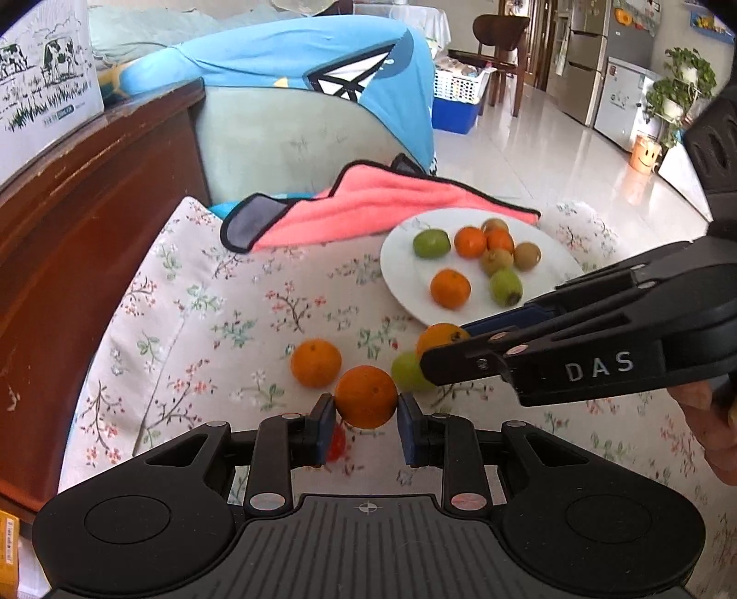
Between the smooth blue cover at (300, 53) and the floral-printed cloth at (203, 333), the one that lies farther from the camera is the smooth blue cover.
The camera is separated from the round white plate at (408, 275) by 0.297 m.
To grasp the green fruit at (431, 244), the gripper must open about 0.036 m.
